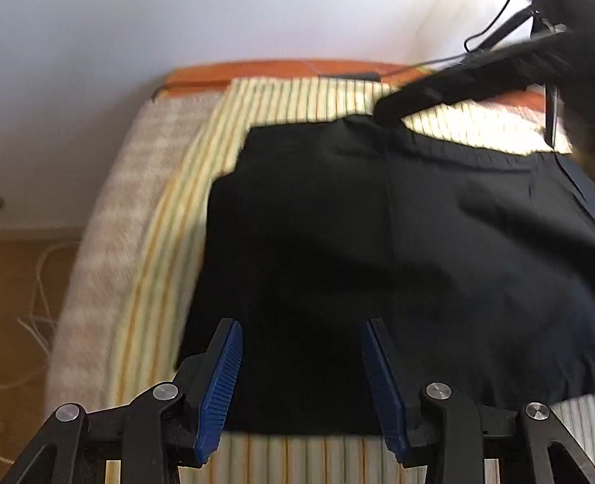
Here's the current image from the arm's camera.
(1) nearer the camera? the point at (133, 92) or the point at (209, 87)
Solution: point at (209, 87)
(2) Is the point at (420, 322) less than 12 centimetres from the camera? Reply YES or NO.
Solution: NO
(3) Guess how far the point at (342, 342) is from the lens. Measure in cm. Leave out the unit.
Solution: 16.2
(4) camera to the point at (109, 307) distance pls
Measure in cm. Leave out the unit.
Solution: 17.0
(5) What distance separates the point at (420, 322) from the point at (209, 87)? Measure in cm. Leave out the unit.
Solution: 29.9
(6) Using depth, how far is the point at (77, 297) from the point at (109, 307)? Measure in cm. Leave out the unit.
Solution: 3.2
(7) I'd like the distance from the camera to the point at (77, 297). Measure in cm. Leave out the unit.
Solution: 17.9
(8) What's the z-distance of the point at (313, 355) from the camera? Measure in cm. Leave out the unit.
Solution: 15.9
